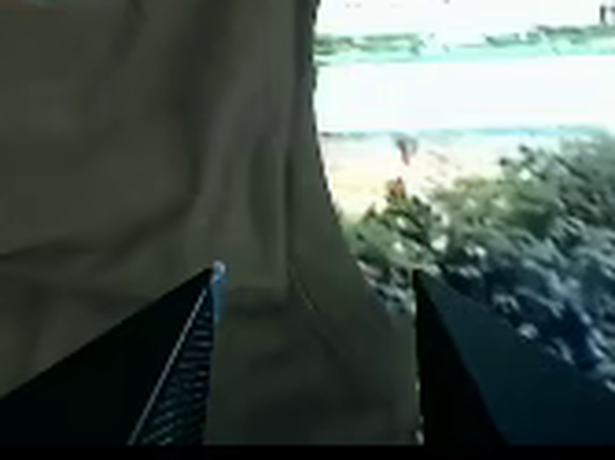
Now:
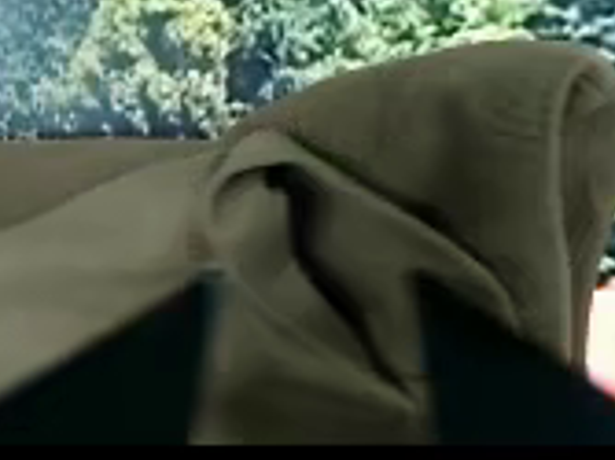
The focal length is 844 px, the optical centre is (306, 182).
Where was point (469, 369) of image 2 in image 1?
on the gripper
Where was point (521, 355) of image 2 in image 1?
on the gripper
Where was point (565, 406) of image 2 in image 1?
on the gripper
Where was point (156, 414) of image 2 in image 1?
on the gripper
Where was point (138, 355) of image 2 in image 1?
on the gripper
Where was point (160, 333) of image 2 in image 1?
on the gripper
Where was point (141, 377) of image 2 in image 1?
on the gripper
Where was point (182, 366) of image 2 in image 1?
on the gripper
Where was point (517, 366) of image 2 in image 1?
on the gripper
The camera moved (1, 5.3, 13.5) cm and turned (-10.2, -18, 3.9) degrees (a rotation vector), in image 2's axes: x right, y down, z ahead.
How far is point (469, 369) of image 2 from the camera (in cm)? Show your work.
In image 1: it moves with the camera, so can't triangulate
Depth ≈ 15.1 cm
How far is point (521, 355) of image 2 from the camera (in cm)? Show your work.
In image 1: it moves with the camera, so can't triangulate
Depth ≈ 14.9 cm
